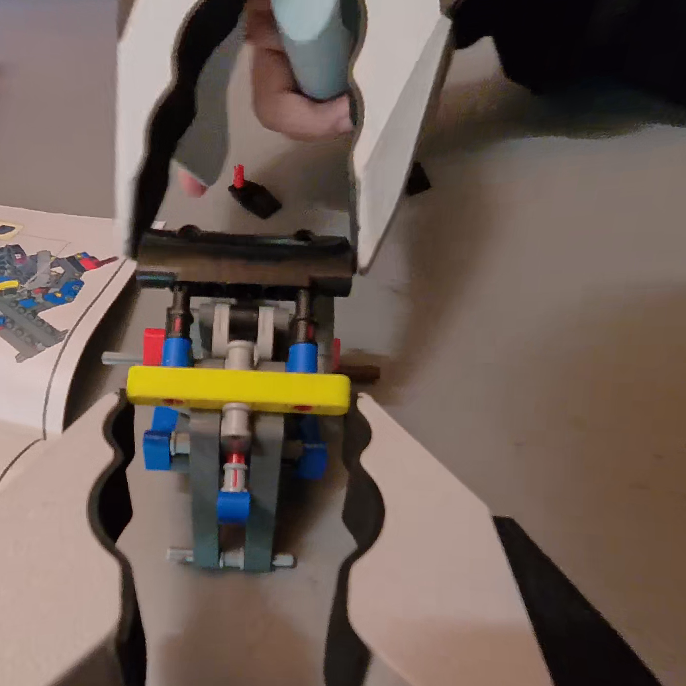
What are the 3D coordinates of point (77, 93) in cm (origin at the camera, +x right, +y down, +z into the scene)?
(-16.8, -14.8, 34.0)

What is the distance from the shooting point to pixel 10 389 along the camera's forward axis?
178 millimetres

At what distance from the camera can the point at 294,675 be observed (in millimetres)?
136

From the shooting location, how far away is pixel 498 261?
25.6 cm

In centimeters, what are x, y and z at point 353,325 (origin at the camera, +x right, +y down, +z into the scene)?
(0.1, -0.3, 22.8)

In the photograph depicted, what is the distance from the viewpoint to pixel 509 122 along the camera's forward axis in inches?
12.82

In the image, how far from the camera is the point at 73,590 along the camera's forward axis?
6.6 cm

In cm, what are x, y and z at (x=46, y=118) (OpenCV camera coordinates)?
(-18.0, -12.9, 32.2)

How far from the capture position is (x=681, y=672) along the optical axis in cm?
15.0

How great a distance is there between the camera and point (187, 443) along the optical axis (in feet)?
0.464

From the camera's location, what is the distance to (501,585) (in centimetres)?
8.0

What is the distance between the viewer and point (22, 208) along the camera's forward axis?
0.264 metres
